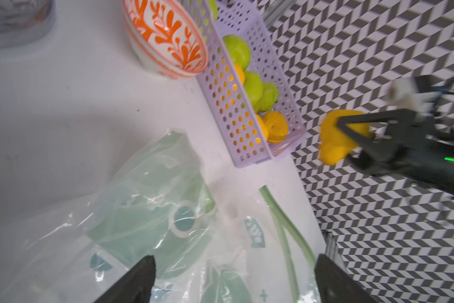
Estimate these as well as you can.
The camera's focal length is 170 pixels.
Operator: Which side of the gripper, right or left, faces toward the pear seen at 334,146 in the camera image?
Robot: Right.
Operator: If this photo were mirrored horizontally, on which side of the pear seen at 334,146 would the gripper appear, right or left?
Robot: Right.
